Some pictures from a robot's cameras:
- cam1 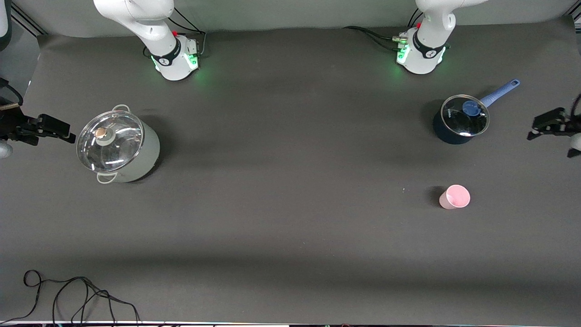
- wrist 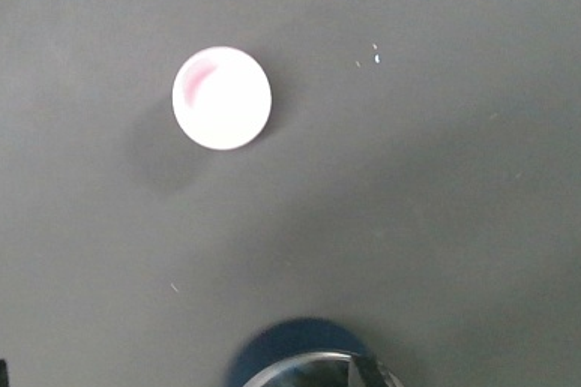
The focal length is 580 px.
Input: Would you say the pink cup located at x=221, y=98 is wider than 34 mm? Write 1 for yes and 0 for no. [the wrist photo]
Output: 1
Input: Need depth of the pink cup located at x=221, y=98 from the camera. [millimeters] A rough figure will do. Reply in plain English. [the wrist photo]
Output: The distance from the camera to the pink cup located at x=221, y=98 comes out to 494 mm.
